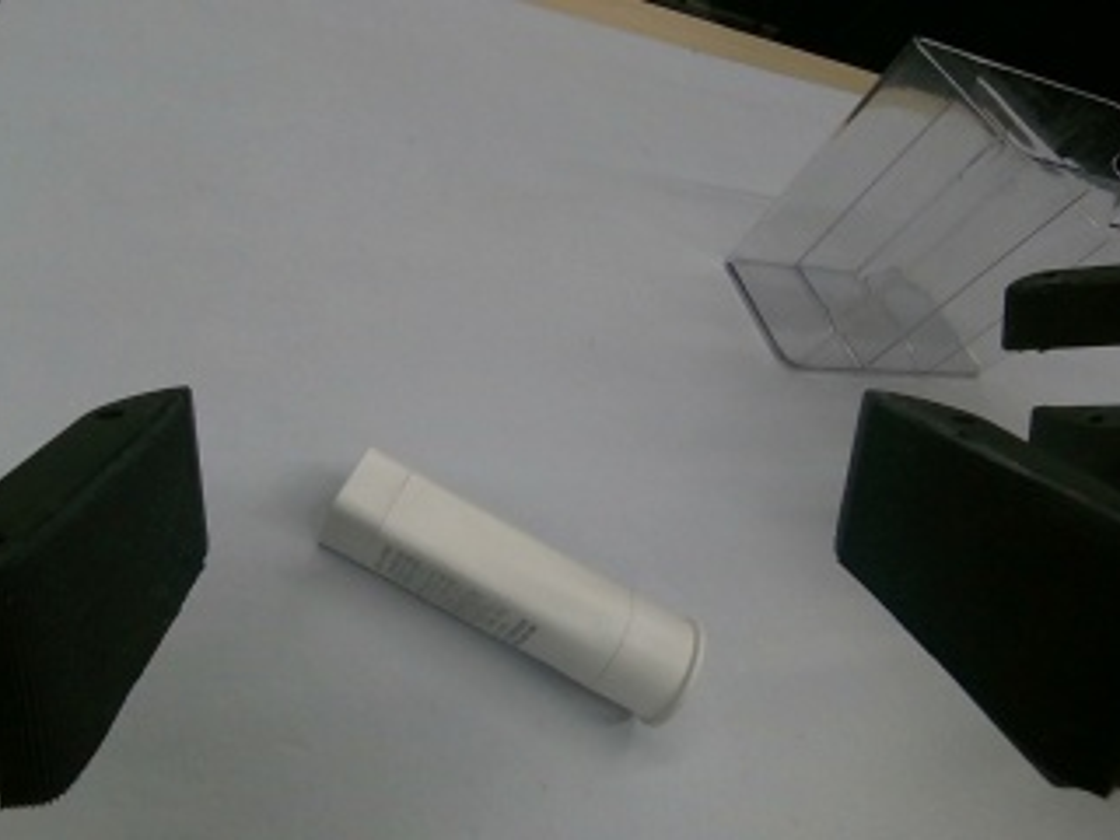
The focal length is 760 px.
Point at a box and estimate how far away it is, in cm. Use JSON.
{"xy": [939, 218], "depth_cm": 24.5}
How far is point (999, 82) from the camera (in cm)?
26.9
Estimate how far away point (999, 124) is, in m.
0.234
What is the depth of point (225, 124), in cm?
25.0
